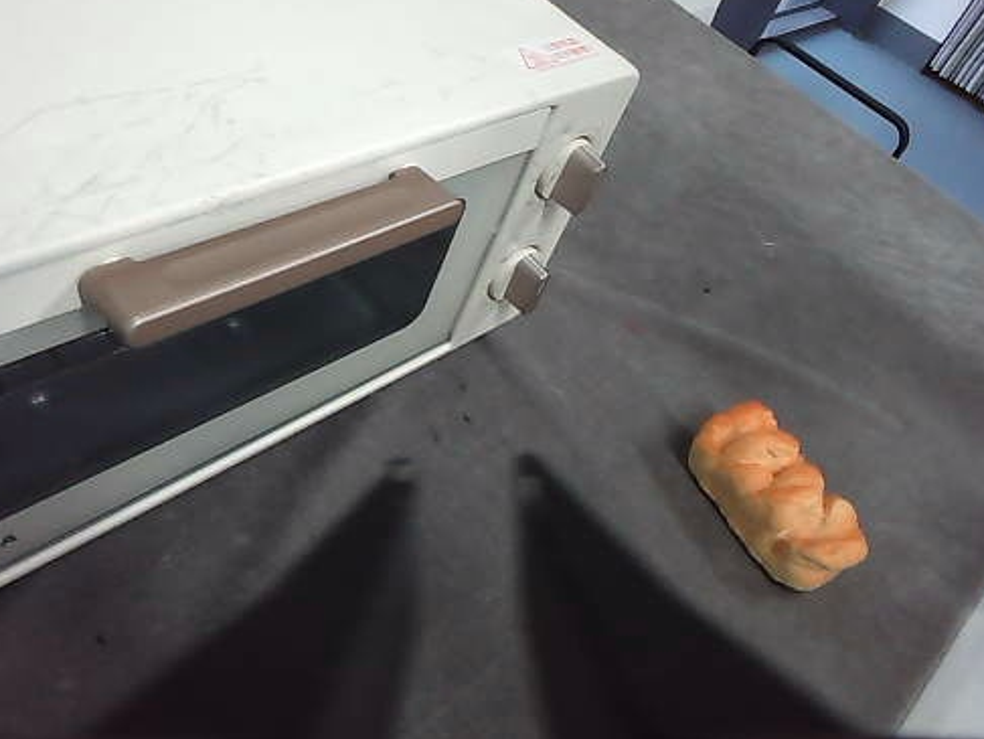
the bread located at (798, 527) lateral offset from the gripper axis (cm; use signs: + is right): 17.3
fingertip-to-handle located at (154, 298) distance (cm): 17.0
the bread located at (798, 527) offset from the jaw tips along pointing direction (cm): 30.4
